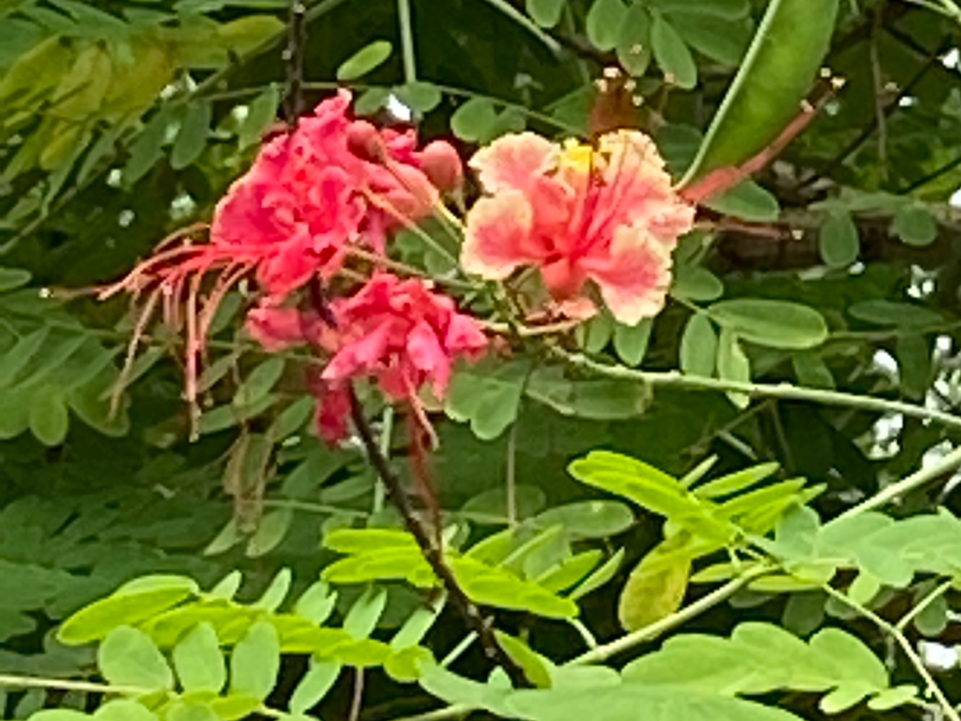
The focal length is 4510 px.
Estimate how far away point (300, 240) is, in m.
0.882
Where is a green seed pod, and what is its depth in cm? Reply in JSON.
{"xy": [788, 22], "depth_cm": 87.5}
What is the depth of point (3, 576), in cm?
114.3
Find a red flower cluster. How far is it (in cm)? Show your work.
Location: (389, 191)
Endpoints: (109, 291), (691, 210)
Apparent size = √((691 - 109)² + (291 - 210)²) = 588 px
Real size ≈ 11.6 cm
Depth = focal length · real size / apparent size = 4510 · 11.6 / 588 = 89.0 cm
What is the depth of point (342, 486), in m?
1.182
